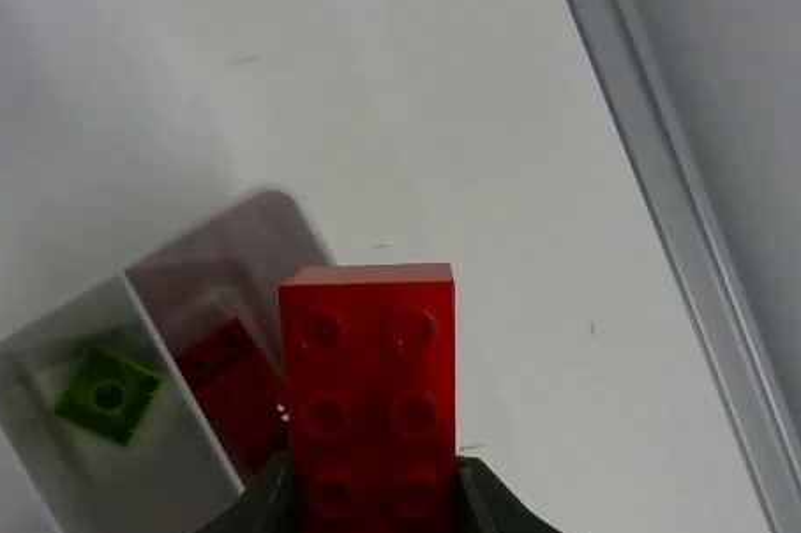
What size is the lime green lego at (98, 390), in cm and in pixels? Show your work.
Physical size ~ 3.1 cm
Edges: (72, 377), (145, 414)
Apparent size = sqrt((145 - 72)**2 + (414 - 377)**2) = 82 px
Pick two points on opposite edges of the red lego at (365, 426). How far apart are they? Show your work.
Physical size ~ 3.0 cm
Edges: (291, 427), (453, 425)
Apparent size = sqrt((453 - 291)**2 + (427 - 425)**2) = 162 px
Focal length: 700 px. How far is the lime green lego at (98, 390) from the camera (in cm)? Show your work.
Depth = focal length * physical size / apparent size = 700 * 3.1 / 82 = 26.5 cm
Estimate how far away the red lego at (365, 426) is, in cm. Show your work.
Depth = focal length * physical size / apparent size = 700 * 3.0 / 162 = 13.0 cm
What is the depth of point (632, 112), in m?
0.38
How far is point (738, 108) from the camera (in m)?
0.37
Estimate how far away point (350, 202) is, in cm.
32.4
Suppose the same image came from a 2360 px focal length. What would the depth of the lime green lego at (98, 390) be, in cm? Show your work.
Depth = focal length * physical size / apparent size = 2360 * 3.1 / 82 = 89.2 cm
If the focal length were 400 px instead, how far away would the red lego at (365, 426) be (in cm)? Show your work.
Depth = focal length * physical size / apparent size = 400 * 3.0 / 162 = 7.4 cm
